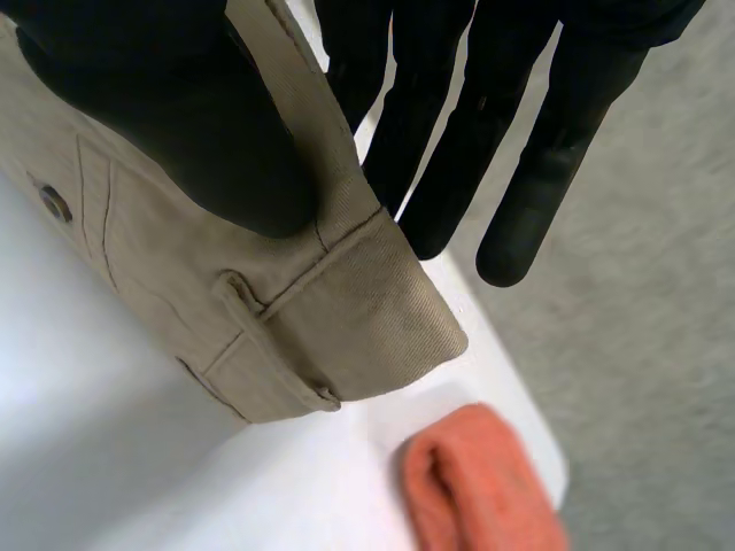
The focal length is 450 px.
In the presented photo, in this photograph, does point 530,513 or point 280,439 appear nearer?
point 280,439

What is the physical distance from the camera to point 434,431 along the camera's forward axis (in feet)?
1.40

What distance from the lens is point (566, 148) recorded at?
11.6 centimetres

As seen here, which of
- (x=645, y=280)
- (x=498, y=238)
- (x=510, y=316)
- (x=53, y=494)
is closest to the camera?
(x=498, y=238)

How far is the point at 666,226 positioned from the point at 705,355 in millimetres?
181

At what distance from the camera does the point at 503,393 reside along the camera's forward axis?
2.198 ft

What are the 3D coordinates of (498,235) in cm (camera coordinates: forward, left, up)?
(12.1, -3.6, 1.0)

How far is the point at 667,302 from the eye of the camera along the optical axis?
2.022 ft

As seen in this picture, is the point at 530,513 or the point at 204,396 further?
the point at 530,513

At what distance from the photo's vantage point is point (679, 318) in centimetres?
61.2

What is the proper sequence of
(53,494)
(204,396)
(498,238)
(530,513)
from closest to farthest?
(498,238) → (53,494) → (204,396) → (530,513)

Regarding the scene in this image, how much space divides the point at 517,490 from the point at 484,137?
40.3 cm

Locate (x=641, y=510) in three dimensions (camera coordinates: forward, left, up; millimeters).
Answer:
(678, -420, -361)

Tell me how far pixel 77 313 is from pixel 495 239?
0.918ft

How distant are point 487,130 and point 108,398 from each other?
0.893 ft

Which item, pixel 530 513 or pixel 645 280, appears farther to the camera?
pixel 645 280

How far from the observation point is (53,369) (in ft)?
0.87

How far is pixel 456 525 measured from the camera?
0.37 m

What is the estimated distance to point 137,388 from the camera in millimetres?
294

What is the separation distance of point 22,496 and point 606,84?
1.000ft

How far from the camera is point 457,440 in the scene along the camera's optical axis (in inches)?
15.96

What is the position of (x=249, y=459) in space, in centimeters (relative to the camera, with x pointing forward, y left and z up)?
(32.7, 8.3, -13.7)

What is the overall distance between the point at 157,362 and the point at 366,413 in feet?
0.67
